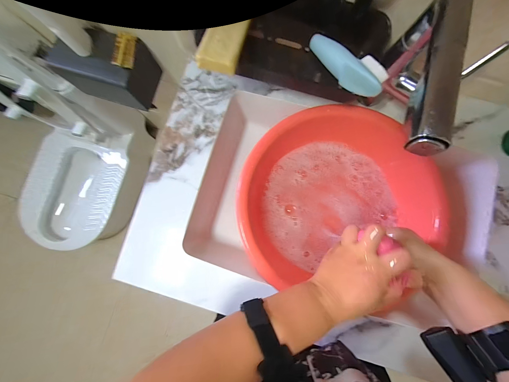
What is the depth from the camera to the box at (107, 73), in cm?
53.9
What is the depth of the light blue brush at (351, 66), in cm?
31.7
